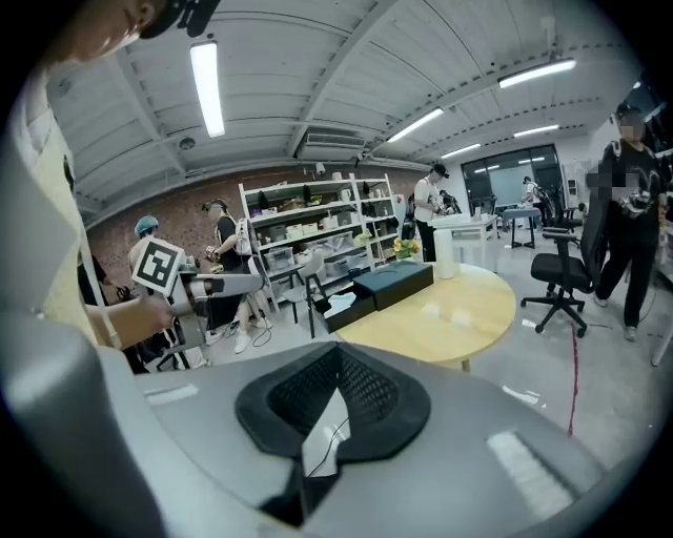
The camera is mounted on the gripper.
Estimate the depth separation of pixel (x=276, y=285) relative to the box at (x=395, y=282).

Around 1.94 metres

Pixel (x=283, y=238) closer than 1.2 metres to the lens? True or false?

False

depth from camera for pixel (x=452, y=143)

Around 3.07 metres

